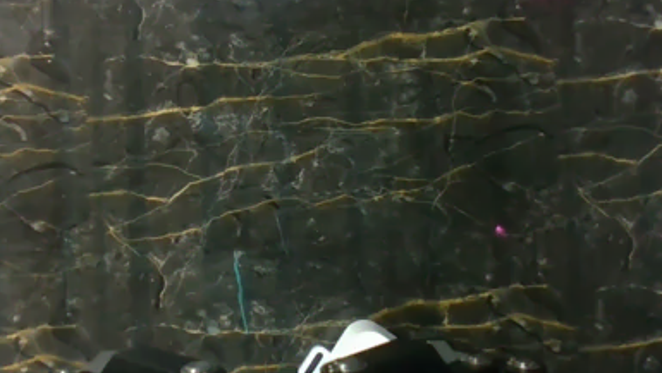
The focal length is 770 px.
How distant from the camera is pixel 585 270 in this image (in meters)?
0.442

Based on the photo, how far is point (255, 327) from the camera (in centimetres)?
43.1

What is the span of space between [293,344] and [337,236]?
64mm

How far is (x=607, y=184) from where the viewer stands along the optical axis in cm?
44.0

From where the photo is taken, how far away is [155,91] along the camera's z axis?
420 millimetres

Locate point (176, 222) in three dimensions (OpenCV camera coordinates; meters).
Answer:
(-0.085, 0.020, 0.424)

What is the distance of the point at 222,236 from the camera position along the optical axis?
42.6cm

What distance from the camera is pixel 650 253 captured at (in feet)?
1.457

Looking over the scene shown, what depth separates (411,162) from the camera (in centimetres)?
43.2

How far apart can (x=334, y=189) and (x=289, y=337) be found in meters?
0.085

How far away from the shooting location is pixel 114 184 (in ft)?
1.381

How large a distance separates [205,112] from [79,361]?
152 millimetres

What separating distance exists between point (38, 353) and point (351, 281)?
0.175m

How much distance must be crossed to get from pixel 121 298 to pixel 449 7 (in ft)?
0.791

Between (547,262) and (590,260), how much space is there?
24 mm

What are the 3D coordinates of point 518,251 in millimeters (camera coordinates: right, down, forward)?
(103, 36, 439)

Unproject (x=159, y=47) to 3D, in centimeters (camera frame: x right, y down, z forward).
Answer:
(-9.5, -7.6, 41.9)

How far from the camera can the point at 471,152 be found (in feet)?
1.422
